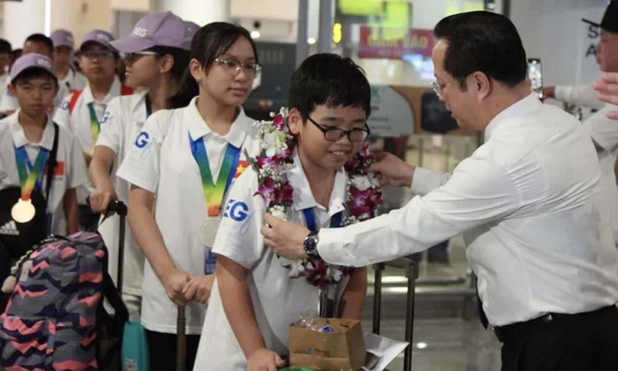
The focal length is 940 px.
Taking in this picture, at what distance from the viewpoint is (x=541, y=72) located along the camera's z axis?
482 centimetres

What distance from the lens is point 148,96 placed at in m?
4.16

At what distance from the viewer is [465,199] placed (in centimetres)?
253

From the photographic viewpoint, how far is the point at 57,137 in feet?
16.5

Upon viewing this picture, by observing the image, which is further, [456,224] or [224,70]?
[224,70]

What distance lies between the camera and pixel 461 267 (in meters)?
8.05

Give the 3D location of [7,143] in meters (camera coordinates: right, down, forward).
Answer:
(-1.57, -0.22, 4.92)

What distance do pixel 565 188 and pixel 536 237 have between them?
0.49 feet

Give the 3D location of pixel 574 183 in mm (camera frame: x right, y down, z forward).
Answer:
(711, -4, 2521)

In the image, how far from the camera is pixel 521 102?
261cm

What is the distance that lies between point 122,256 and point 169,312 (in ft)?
1.26

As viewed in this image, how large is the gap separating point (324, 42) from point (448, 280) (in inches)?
90.3

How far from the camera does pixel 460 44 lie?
258 cm

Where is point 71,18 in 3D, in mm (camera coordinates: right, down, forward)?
(-4133, -2915, 16422)

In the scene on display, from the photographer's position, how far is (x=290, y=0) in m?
14.8

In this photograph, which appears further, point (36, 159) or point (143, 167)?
point (36, 159)

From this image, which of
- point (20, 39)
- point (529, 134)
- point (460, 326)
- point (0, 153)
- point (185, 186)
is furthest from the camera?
point (20, 39)

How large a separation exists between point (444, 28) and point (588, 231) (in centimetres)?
69

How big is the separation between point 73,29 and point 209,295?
551 inches

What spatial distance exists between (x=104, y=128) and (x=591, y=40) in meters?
4.01

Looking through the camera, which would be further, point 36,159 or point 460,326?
point 460,326

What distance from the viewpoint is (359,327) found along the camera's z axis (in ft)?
8.35

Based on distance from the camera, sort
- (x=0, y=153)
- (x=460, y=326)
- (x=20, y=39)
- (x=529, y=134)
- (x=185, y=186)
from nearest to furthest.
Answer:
(x=529, y=134) → (x=185, y=186) → (x=0, y=153) → (x=460, y=326) → (x=20, y=39)
